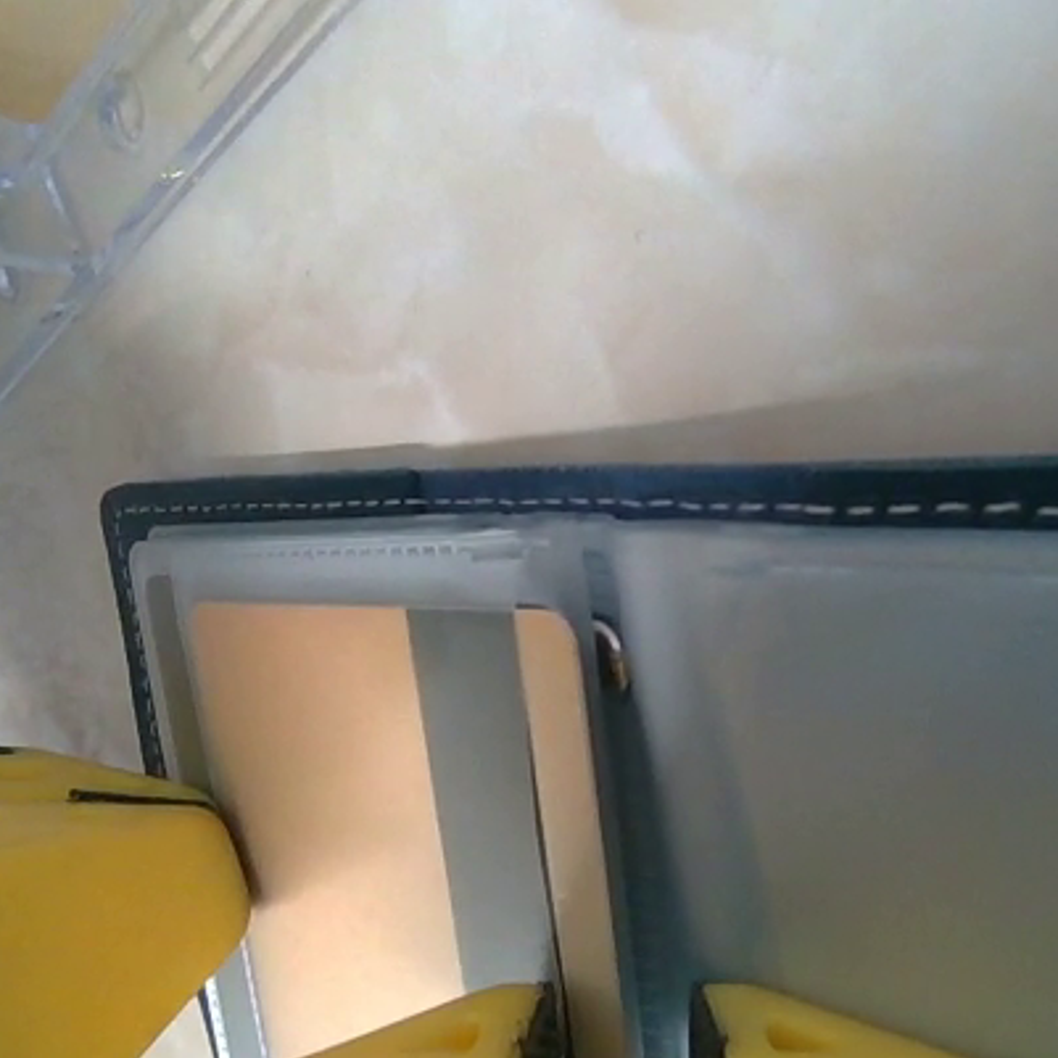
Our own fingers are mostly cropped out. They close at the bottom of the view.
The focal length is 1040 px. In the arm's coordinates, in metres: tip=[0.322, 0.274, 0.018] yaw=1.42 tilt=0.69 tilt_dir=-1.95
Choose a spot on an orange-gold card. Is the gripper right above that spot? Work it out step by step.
Orange-gold card: at (304, 763)
Spot straight below the gripper: (627, 1033)
Gap right in the image ≈ -0.044 m
Gap up in the image ≈ 0.015 m
Image right, in the arm's axes = (cos(yaw), sin(yaw)) = (cos(1.42), sin(1.42)) = (0.150, 0.989)
Image up, in the arm's axes = (-sin(yaw), cos(yaw)) = (-0.989, 0.150)
Move = gap right × image right + gap up × image up = -0.044 × (0.150, 0.989) + 0.015 × (-0.989, 0.150) = (-0.021, -0.041) m
Goal = tip + move = (0.322, 0.274) + (-0.021, -0.041) = (0.301, 0.233) m
Distance to move = √((-0.021)² + (-0.041)²) = 0.046 m
Lined up (within 0.02 m)? 0.046 ≥ 0.02, so no
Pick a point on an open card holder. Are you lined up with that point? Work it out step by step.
Open card holder: at (832, 489)
Spot straight below the gripper: (627, 1033)
Gap right in the image ≈ 0.014 m
Gap up in the image ≈ 0.050 m
Image right, in the arm's axes = (cos(yaw), sin(yaw)) = (cos(1.42), sin(1.42)) = (0.150, 0.989)
Image up, in the arm's axes = (-sin(yaw), cos(yaw)) = (-0.989, 0.150)
Move = gap right × image right + gap up × image up = 0.014 × (0.150, 0.989) + 0.050 × (-0.989, 0.150) = (-0.047, 0.021) m
Goal = tip + move = (0.322, 0.274) + (-0.047, 0.021) = (0.275, 0.295) m
Distance to move = √((-0.047)² + 0.021²) = 0.051 m
Lined up (within 0.02 m)? 0.051 ≥ 0.02, so no
